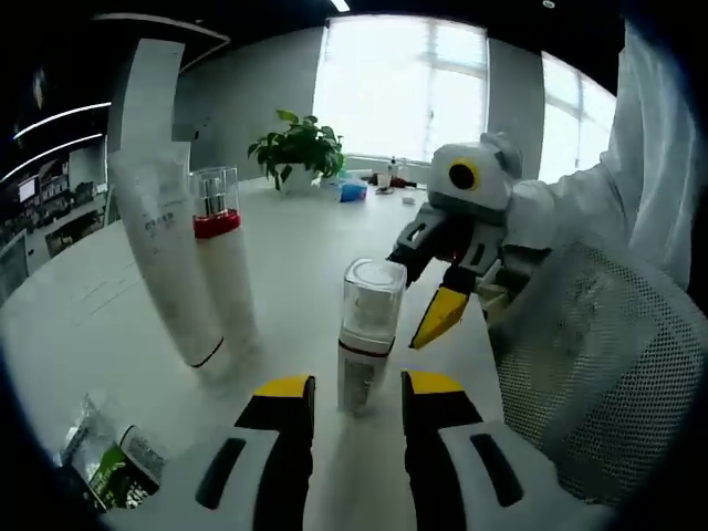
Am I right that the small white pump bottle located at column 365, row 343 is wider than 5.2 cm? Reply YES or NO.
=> NO.
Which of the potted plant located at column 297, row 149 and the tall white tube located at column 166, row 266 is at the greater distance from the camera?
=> The potted plant.
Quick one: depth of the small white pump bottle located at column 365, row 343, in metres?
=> 0.109 m.
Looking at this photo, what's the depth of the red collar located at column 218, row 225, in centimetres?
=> 14.2 cm.
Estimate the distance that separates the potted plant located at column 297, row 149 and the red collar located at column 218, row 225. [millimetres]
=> 774 mm.
